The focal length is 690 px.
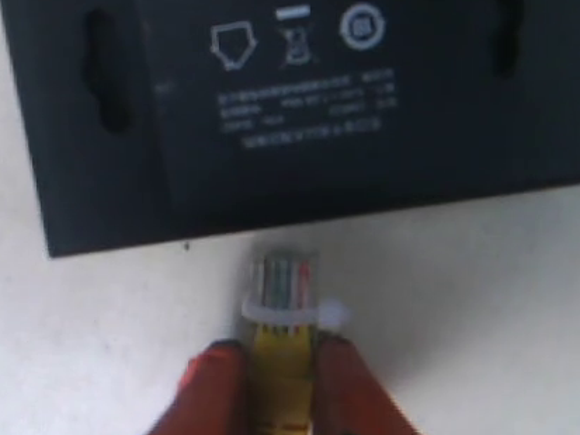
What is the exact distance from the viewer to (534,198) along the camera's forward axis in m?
0.124

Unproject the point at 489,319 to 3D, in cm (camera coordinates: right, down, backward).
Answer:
(3.6, 1.8, -12.7)

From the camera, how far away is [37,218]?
124mm

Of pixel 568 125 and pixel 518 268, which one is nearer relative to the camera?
pixel 568 125

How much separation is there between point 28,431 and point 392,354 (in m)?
0.069

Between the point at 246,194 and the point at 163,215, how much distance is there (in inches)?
0.49

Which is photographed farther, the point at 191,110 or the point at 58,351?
the point at 58,351

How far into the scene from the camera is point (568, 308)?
127 mm

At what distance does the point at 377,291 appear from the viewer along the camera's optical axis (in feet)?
0.414

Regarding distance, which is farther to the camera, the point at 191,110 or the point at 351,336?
the point at 351,336

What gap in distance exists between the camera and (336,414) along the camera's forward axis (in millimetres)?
92

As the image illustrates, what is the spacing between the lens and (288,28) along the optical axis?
9.6cm

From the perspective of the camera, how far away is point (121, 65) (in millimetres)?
97

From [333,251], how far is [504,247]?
1.20 inches

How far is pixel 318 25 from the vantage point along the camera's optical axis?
3.76 inches

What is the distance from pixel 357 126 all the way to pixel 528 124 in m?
0.024

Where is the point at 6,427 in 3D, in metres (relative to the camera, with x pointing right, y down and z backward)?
(-0.053, 0.039, -0.130)

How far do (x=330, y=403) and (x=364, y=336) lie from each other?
3.4 centimetres

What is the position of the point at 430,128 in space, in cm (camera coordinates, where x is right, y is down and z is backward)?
(2.0, -1.3, -9.8)

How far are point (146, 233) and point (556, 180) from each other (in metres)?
0.059

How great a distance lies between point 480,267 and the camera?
0.126m
